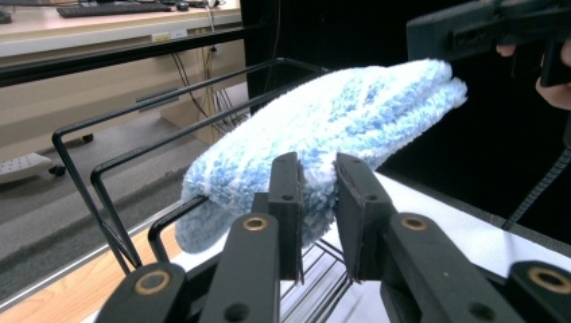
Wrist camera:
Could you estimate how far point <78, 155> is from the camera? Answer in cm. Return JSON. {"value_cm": 164.5}
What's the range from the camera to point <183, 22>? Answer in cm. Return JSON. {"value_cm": 131.2}
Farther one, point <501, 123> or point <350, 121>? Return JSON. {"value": "point <501, 123>"}
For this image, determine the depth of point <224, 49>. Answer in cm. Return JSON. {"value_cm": 154.2}
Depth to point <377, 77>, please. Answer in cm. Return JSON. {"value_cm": 13.7}
